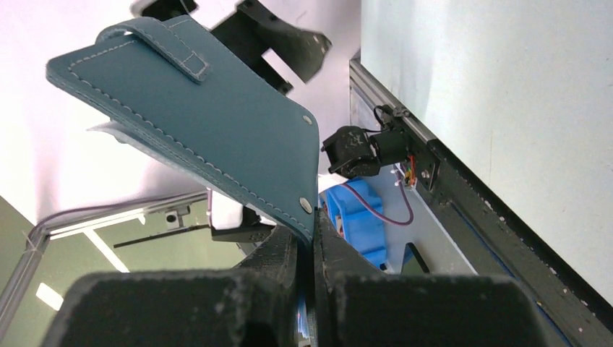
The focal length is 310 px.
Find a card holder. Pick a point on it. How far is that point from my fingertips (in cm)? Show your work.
Where the fingertips would meet: at (307, 210), depth ~ 14.9 cm
Card holder: at (160, 76), depth ~ 10.5 cm
Ahead = object depth - fingertip depth = 10.5 - 14.9 = -4.4 cm
Right of the fingertips ~ -5.0 cm
Down from the fingertips ~ -5.1 cm
Total distance = sqrt(ahead**2 + right**2 + down**2) = sqrt((-4.4)**2 + (-5.0)**2 + (-5.1)**2) = 8.4 cm
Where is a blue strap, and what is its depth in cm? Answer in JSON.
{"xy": [145, 27], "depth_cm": 11.1}
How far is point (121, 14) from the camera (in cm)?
59.9
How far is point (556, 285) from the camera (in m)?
0.327
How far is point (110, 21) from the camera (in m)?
0.602
